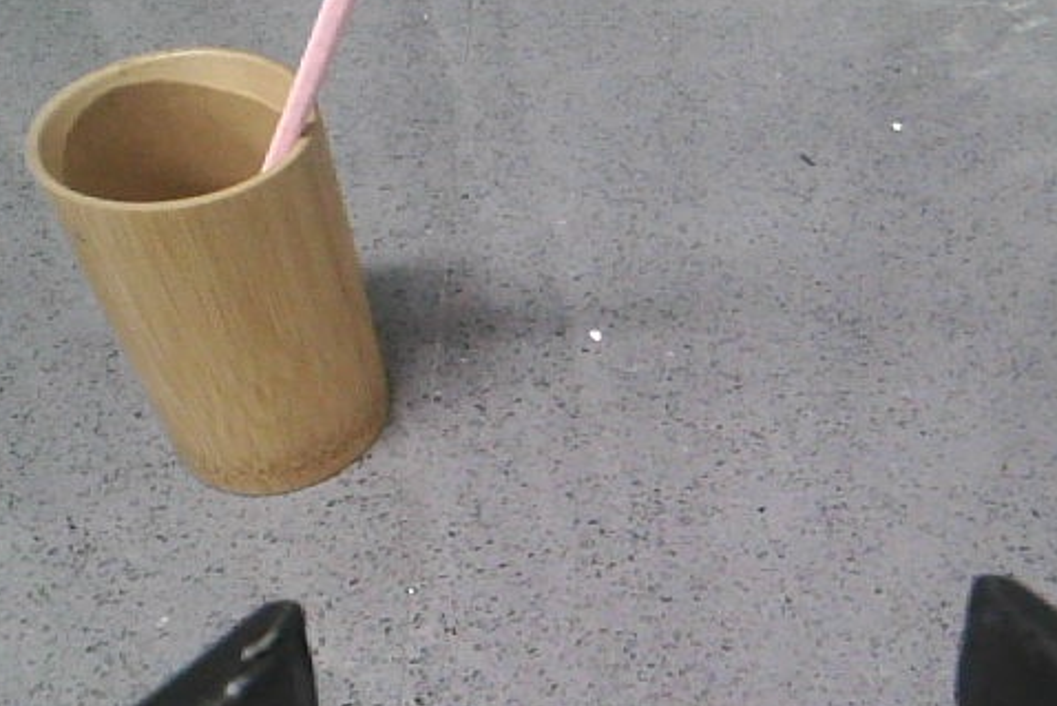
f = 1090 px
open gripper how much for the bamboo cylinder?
76 millimetres
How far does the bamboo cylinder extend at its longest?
148 millimetres
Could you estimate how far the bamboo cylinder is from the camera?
305 millimetres
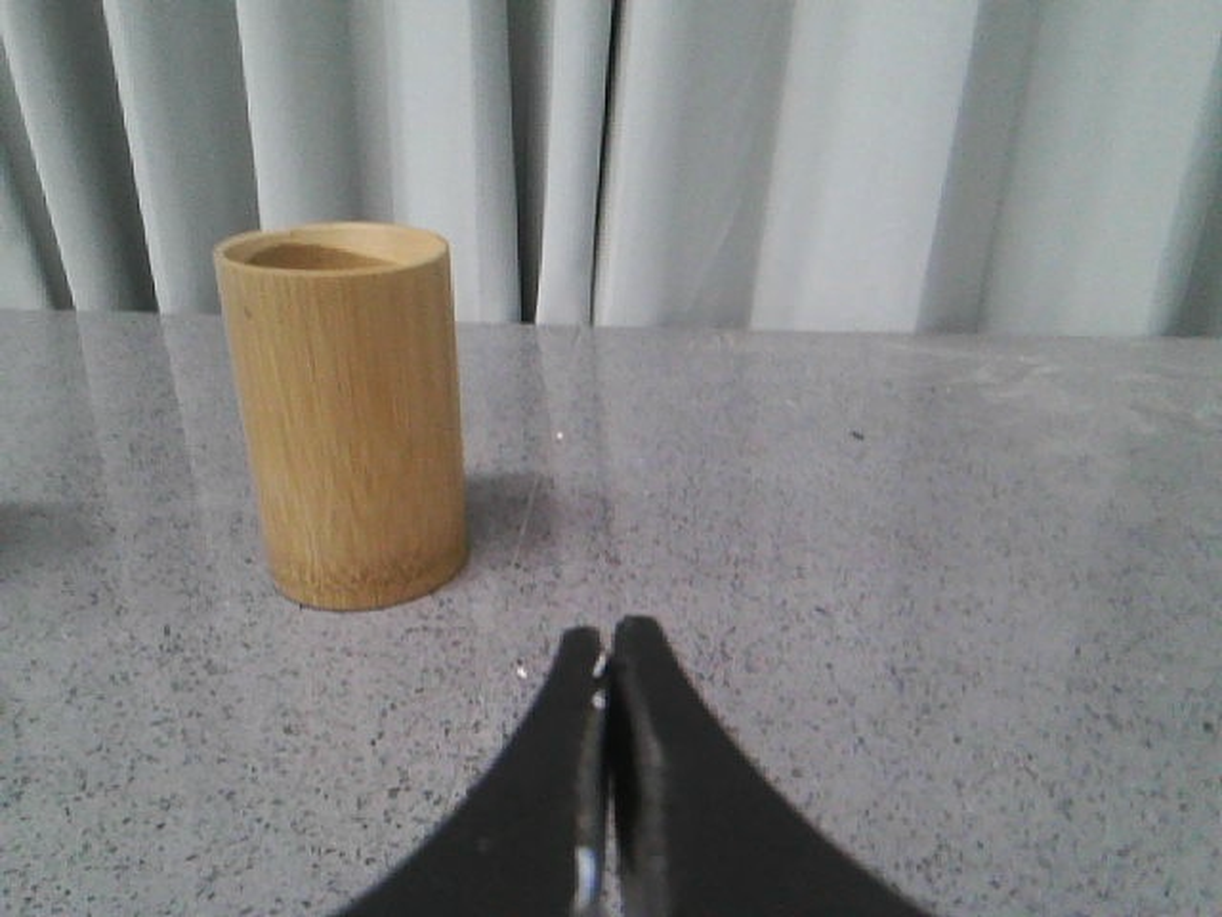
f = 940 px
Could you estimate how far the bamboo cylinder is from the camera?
298 millimetres
